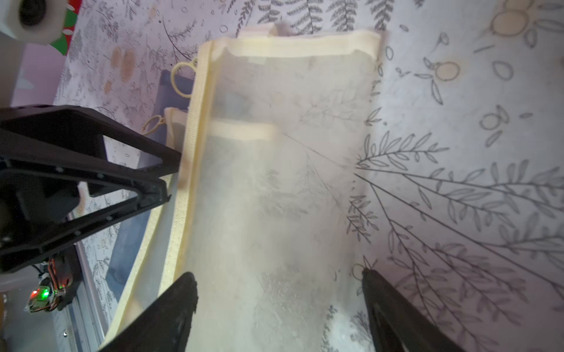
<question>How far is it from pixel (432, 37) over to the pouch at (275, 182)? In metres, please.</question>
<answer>0.106</answer>
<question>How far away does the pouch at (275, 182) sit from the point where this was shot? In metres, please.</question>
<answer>0.129</answer>
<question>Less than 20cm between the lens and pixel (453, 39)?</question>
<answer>Yes.</answer>
